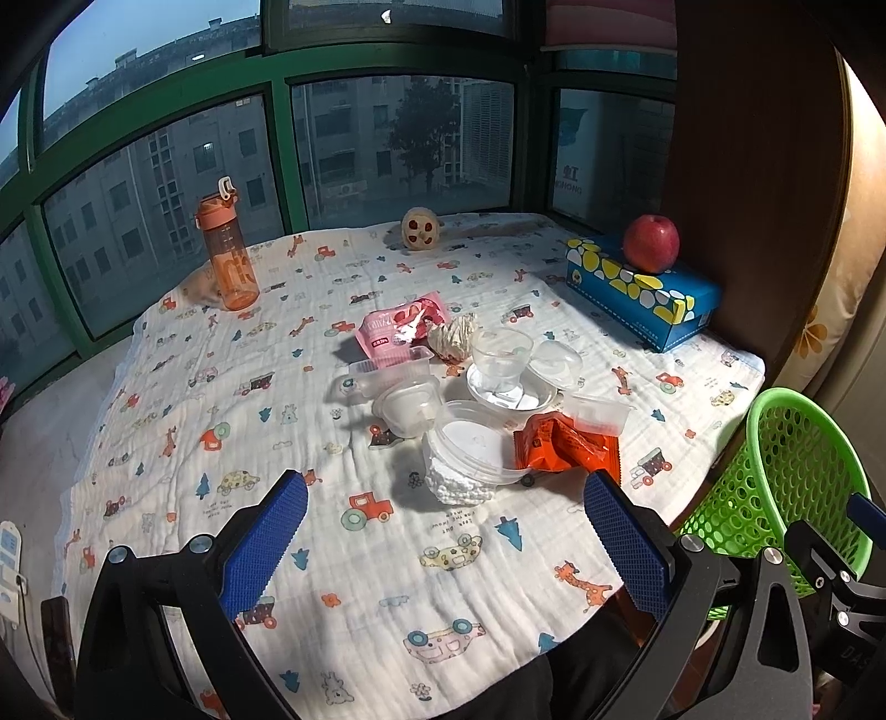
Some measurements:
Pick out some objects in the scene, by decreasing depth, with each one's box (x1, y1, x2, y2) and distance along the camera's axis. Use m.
- orange water bottle: [195, 176, 260, 311], 0.412 m
- pink snack bag: [355, 291, 450, 359], 0.399 m
- clear plastic container: [471, 328, 534, 393], 0.372 m
- clear plastic container: [528, 340, 583, 390], 0.367 m
- red apple: [623, 214, 679, 274], 0.366 m
- clear plastic container: [339, 346, 434, 400], 0.365 m
- blue tissue box: [566, 236, 721, 352], 0.362 m
- clear plastic container: [426, 400, 527, 485], 0.301 m
- clear plastic container: [563, 393, 632, 436], 0.299 m
- clear plastic container: [372, 376, 443, 438], 0.298 m
- red snack wrapper: [514, 412, 621, 485], 0.267 m
- white patterned cloth: [55, 214, 764, 720], 0.207 m

